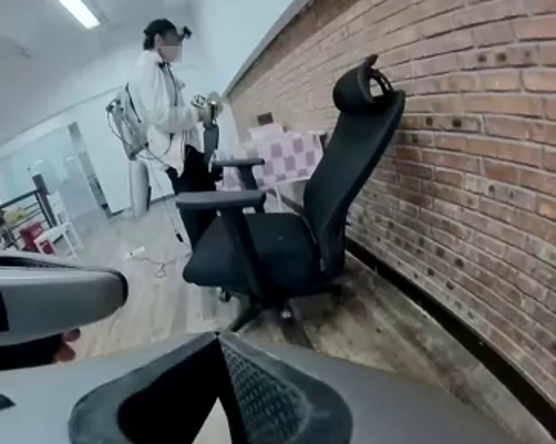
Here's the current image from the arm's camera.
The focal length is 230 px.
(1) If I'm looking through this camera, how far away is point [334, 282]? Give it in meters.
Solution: roughly 1.29 m
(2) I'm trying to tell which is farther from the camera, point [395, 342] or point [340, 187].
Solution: point [395, 342]
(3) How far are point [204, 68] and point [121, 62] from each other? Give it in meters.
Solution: roughly 1.37 m
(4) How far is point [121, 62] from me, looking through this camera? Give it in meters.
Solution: roughly 2.66 m
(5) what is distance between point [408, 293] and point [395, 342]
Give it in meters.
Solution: roughly 0.28 m
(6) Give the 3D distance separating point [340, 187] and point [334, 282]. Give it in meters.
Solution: roughly 0.73 m
